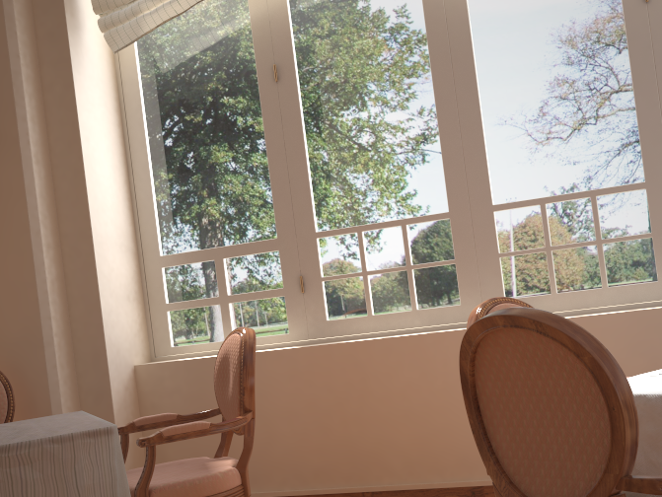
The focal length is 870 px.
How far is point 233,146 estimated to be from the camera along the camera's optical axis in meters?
4.24

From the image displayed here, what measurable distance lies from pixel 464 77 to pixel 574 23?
0.51 m

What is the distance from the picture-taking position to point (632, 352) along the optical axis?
134 inches

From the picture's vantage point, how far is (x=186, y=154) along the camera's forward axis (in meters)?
4.33

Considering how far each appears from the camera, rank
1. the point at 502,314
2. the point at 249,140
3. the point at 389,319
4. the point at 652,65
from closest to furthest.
the point at 502,314 < the point at 652,65 < the point at 389,319 < the point at 249,140

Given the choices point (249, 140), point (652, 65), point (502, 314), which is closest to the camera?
point (502, 314)

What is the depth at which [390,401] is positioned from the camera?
3.77m

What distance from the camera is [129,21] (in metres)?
4.22

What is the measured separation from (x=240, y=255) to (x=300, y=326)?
0.45m

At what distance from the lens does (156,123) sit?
4395 millimetres

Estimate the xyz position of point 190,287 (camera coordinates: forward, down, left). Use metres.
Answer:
(4.31, 0.19, 0.68)

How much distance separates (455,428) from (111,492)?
150cm

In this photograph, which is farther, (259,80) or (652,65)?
(259,80)

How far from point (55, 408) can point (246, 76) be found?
5.80 ft

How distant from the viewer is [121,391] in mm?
4118

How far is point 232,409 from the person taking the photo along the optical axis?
10.9 feet

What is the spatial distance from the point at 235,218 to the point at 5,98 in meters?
1.16

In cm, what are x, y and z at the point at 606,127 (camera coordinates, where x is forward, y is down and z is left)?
(361, -50, -115)

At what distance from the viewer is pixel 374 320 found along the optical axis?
13.0ft

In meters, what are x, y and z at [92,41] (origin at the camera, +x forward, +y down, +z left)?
(4.32, -0.99, 1.14)

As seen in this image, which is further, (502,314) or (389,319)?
(389,319)

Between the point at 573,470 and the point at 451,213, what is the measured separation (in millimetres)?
2354
